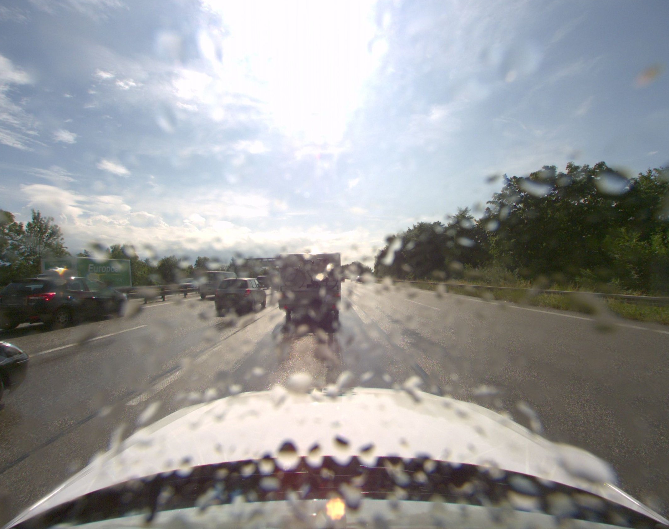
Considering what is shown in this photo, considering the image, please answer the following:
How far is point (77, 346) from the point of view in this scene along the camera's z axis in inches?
261

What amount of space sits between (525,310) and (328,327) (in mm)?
8693

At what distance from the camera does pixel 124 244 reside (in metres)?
59.9

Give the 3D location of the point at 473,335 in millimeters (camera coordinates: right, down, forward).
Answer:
(3435, 1743, 7557)

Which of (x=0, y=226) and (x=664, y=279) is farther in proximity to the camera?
(x=0, y=226)

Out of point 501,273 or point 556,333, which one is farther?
point 501,273

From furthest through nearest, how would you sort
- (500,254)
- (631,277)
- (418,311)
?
1. (500,254)
2. (631,277)
3. (418,311)

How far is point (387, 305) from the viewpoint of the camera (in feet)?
50.5

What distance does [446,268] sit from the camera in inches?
1438

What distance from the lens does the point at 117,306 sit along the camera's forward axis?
11387 mm

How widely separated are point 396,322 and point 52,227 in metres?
50.1

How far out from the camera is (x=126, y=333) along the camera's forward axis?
821cm

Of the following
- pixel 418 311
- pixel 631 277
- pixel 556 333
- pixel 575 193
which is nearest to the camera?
pixel 556 333

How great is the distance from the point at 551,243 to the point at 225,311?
20.6 metres

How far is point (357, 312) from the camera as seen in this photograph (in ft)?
41.2

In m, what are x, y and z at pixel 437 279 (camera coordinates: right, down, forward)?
(12.09, 1.73, 35.70)

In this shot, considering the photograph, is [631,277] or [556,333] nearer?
[556,333]

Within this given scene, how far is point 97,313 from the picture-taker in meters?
10.4

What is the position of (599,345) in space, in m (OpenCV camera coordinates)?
(5.59, 1.69, 6.49)

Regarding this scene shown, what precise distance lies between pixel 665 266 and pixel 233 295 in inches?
707

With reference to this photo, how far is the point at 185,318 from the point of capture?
11.0 m

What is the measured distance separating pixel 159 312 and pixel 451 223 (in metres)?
35.0

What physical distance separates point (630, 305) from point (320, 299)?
1092 cm
